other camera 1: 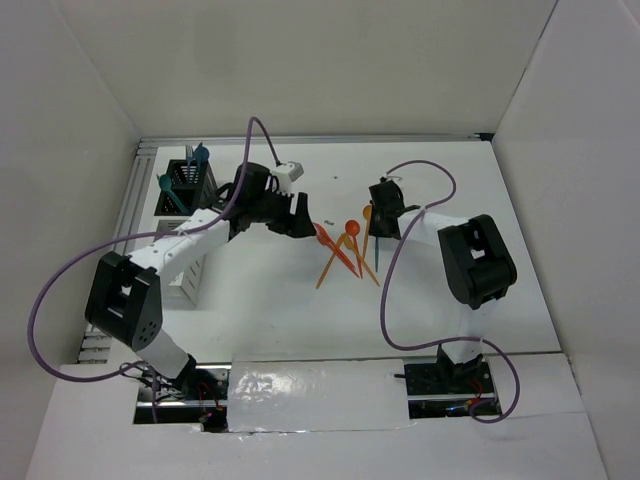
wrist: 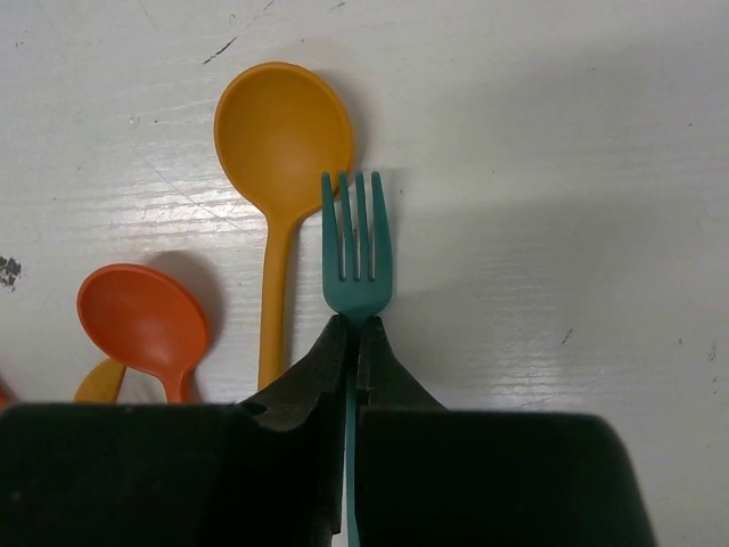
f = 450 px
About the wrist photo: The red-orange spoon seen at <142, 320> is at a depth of 5.7 in.
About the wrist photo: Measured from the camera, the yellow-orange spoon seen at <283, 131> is 5.1 in away.
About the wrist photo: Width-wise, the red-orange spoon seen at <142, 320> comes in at 1.7 in.
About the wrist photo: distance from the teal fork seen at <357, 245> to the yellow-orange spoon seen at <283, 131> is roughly 1.6 in
